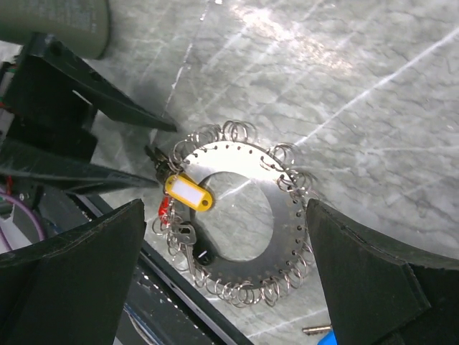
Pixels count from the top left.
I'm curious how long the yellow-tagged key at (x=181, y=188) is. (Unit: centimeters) 5.0 centimeters.
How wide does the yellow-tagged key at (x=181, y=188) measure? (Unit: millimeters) 22 millimeters.
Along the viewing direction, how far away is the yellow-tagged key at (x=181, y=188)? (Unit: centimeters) 27.1 centimeters.
